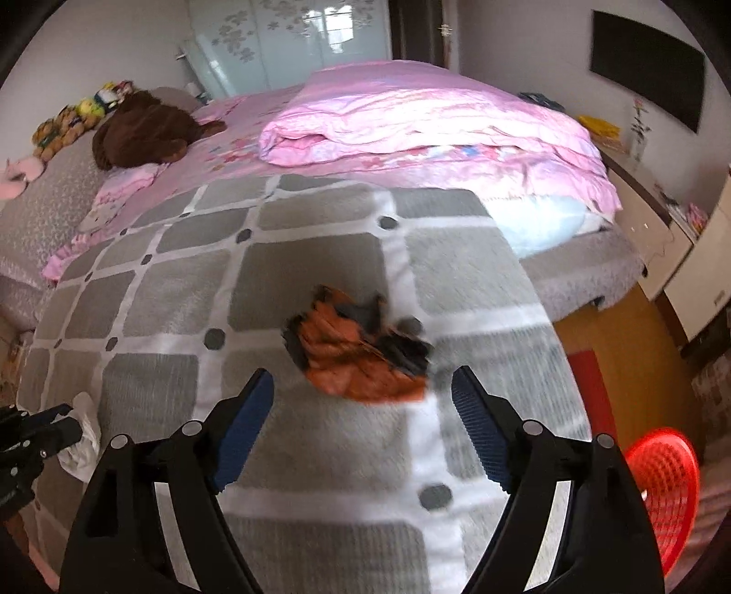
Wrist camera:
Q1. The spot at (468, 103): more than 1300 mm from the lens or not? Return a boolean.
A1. False

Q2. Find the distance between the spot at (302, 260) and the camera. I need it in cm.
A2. Somewhere near 20.9 cm.

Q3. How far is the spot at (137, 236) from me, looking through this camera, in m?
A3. It's roughly 0.275 m from the lens.

